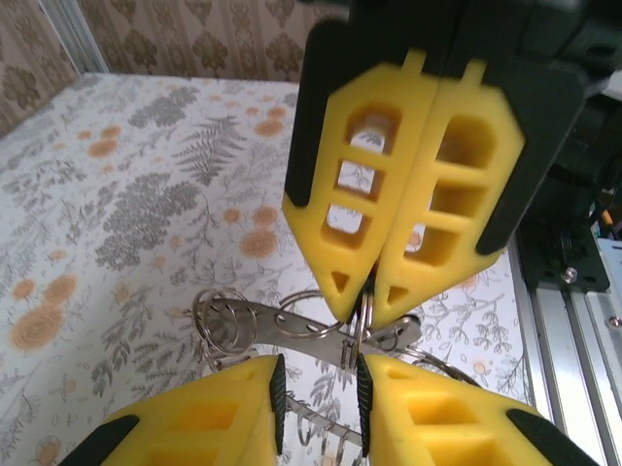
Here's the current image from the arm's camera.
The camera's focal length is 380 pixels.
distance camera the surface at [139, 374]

Around 0.315 metres.

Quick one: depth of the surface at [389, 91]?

Around 0.076 metres.

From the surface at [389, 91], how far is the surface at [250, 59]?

Around 0.678 metres.

